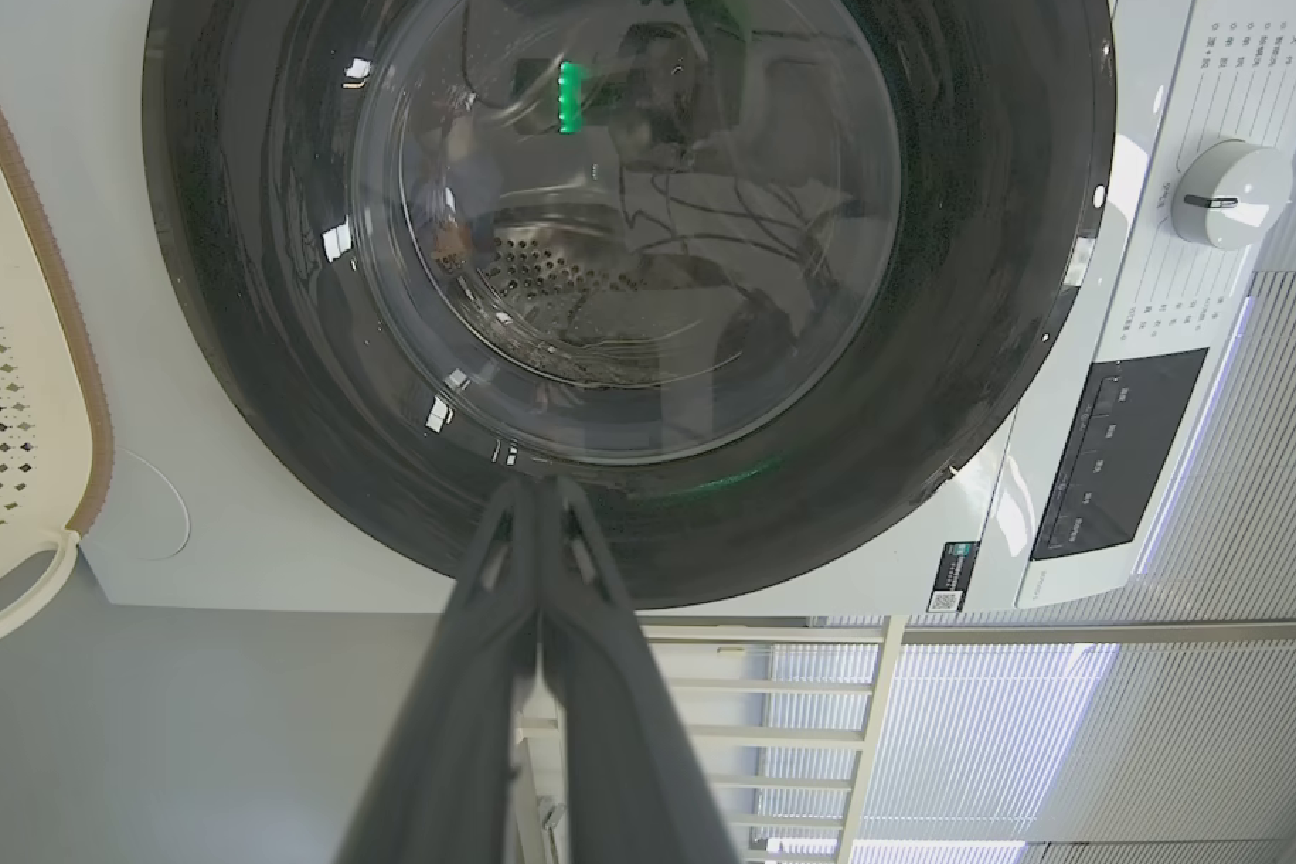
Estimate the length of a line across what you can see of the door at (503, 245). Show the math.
Physical size ≈ 42.8 cm
Edges: (162, 245), (1070, 245)
Size in the image = 1070 − 162 = 908 px
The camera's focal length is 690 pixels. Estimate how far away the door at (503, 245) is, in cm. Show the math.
Distance = focal length × physical size / size in the image = 690 × 42.8 / 908 = 32.5 cm
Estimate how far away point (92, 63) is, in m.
0.350
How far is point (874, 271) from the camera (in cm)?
34.6
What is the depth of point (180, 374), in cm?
42.8
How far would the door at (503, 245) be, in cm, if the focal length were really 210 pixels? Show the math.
Distance = focal length × physical size / size in the image = 210 × 42.8 / 908 = 9.9 cm
